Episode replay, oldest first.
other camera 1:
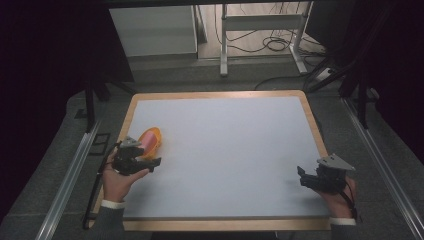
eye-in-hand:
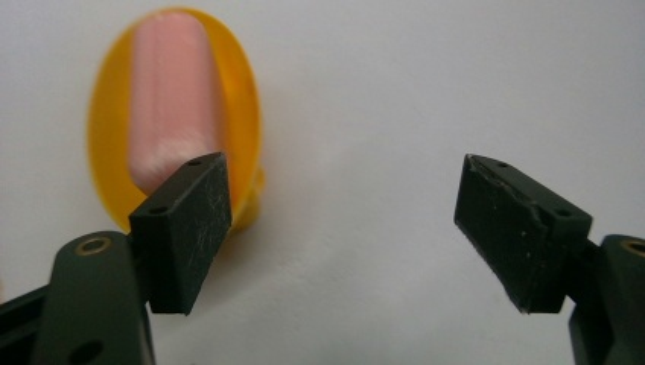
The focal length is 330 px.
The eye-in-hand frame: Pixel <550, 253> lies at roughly 7 centimetres from the camera.
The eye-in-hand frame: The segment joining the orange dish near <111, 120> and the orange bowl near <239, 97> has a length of 6 centimetres.
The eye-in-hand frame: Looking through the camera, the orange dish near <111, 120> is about 15 centimetres away.
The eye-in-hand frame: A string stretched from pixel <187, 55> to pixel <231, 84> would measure 5 centimetres.
